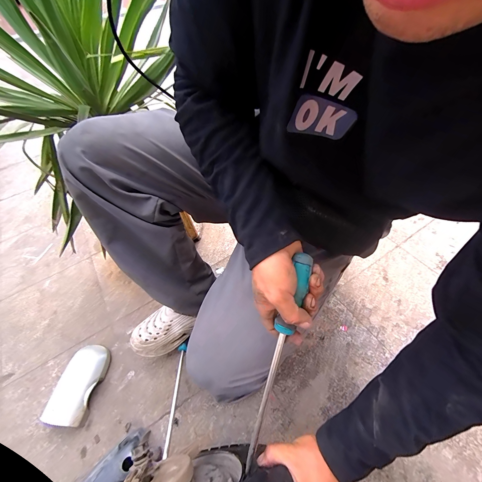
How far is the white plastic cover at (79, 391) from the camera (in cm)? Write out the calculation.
Endpoints: (99, 344), (58, 427)
Real size ≈ 23.7 cm
Size in the image = sqrt((99 - 58)^2 + (427 - 344)^2) = 93 px
Focal length ≈ 240 px
Distance from the camera = focal length * real size / size in the image = 240 * 23.7 / 93 = 61.2 cm
